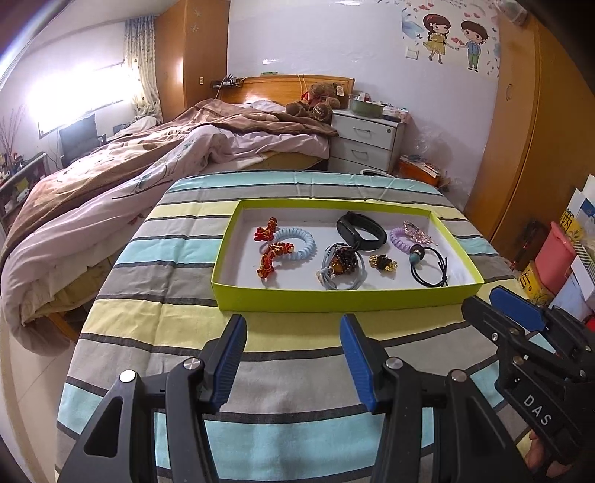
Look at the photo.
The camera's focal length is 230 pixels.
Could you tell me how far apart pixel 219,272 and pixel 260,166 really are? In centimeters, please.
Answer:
84.5
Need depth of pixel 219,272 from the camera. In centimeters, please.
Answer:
19.7
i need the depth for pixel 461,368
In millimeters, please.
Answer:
150
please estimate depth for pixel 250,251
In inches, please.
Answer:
10.0
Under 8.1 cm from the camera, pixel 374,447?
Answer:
no
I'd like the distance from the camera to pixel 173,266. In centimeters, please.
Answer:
22.6
